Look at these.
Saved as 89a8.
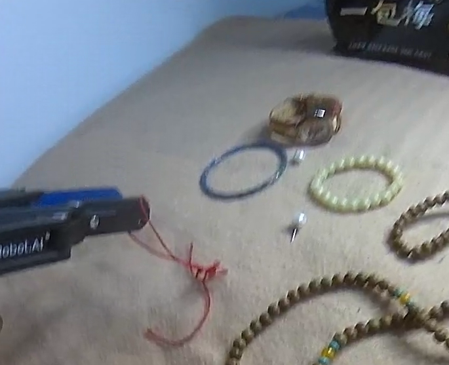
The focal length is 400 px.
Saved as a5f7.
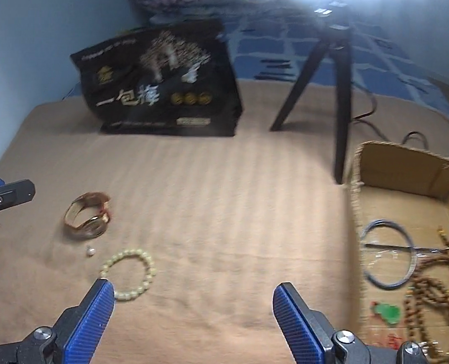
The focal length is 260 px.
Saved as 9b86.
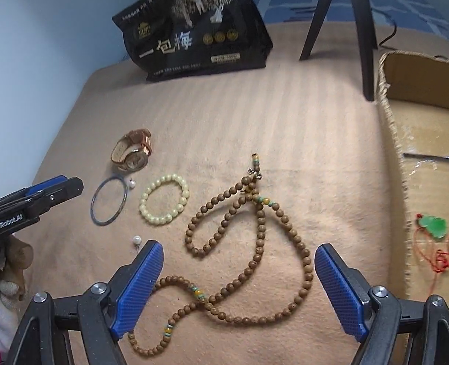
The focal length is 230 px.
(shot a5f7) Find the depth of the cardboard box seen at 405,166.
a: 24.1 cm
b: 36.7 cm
a
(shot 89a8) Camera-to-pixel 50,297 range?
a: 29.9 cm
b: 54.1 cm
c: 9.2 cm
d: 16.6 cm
a
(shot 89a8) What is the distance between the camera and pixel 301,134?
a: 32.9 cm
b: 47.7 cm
a
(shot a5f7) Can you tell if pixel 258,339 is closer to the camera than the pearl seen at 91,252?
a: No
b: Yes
b
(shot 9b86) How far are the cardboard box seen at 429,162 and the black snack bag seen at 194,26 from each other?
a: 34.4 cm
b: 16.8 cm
a
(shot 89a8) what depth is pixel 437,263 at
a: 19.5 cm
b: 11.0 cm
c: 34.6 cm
a
